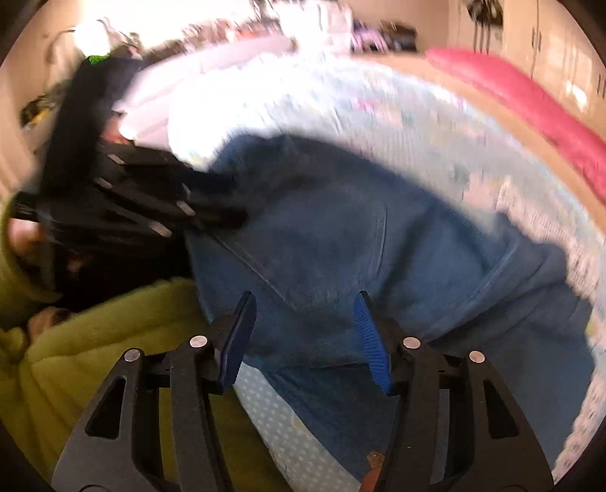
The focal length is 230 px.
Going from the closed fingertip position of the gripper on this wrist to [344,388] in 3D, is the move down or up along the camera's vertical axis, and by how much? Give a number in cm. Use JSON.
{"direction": "down", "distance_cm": 4.6}

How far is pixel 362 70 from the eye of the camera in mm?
522

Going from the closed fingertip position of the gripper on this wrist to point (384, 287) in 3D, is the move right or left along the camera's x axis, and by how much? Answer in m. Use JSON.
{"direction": "right", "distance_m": 0.052}

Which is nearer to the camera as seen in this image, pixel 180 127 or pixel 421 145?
pixel 421 145

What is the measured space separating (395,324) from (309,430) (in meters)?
0.08

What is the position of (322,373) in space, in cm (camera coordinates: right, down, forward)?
(1.2, 7.5, 11.9)

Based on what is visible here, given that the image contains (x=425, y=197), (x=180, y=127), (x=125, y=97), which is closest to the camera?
(x=425, y=197)

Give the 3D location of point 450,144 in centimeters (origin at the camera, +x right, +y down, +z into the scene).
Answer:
(22.1, -14.4, 27.4)

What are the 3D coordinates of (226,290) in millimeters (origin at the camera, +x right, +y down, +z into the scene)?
(-49, 32, 143)

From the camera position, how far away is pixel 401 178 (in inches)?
7.61

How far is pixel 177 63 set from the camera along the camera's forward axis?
0.90 m

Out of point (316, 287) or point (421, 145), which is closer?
point (316, 287)

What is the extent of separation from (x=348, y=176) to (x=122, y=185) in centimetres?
17.6

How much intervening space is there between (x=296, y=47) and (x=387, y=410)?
5.797 feet

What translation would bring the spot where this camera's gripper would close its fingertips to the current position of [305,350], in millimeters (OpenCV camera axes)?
(1, 25, -6)

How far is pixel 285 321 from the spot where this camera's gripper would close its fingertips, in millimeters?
17

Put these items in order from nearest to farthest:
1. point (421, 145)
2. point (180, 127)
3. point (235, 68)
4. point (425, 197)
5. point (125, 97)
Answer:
point (425, 197) → point (421, 145) → point (180, 127) → point (235, 68) → point (125, 97)

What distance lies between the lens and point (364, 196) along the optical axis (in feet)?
0.60

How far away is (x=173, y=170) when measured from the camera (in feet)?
0.53

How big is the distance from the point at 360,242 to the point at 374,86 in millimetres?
456

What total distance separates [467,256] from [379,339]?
11.7cm

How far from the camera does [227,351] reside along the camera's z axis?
0.07 m

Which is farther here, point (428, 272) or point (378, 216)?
point (378, 216)

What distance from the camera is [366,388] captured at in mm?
110

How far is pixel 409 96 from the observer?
394 millimetres

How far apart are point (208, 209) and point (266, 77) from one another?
1.786 feet

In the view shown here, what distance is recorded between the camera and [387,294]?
140 millimetres
